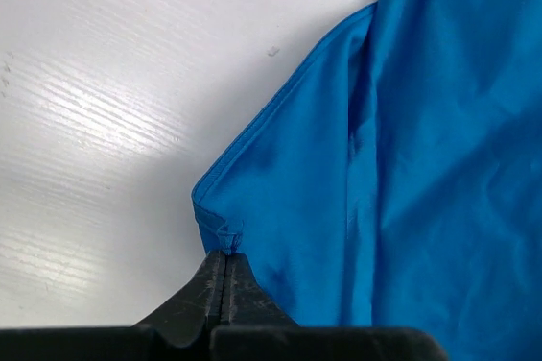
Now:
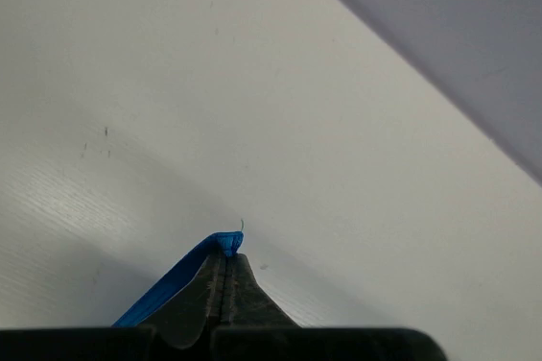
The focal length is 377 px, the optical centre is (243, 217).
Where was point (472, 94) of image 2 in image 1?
out of view
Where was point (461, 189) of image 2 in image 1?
out of view
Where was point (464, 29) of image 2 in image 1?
out of view
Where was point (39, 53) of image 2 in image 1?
out of view
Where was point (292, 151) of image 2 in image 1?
out of view
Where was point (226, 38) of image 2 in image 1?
out of view
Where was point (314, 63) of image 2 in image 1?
out of view
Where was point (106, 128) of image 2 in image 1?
out of view
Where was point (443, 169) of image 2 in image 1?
out of view
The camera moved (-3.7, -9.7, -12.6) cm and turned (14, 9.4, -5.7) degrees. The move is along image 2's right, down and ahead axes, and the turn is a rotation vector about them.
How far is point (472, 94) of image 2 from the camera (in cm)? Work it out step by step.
Match in image 1: out of view, so can't triangulate
Depth by eye ≈ 49.1 cm
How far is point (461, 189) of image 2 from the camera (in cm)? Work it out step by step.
Match in image 1: out of view, so can't triangulate
Depth by eye ≈ 50.8 cm
